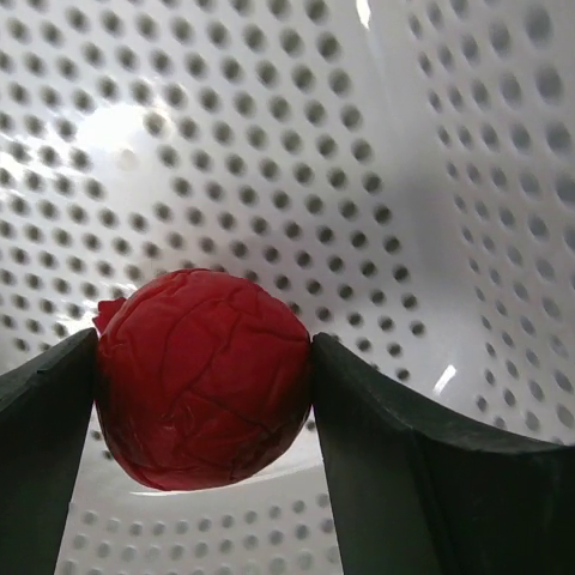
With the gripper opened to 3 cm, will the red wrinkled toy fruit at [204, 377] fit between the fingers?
No.

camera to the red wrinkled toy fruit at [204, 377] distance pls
Roughly 0.120 m.

